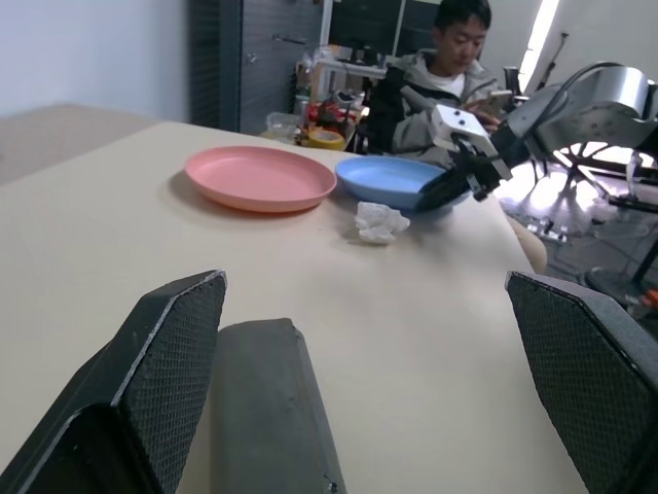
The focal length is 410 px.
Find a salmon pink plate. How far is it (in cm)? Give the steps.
Pixel: (250, 179)
Edges: (186, 171), (333, 187)
Size in pixels = √((333 - 186)² + (187 - 171)²) = 148 px
True size ≈ 19.1 cm
Depth = focal length · true size / size in pixels = 410 · 19.1 / 148 = 52.9 cm
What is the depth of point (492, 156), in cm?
44.9
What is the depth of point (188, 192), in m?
0.499
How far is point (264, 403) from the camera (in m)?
0.213
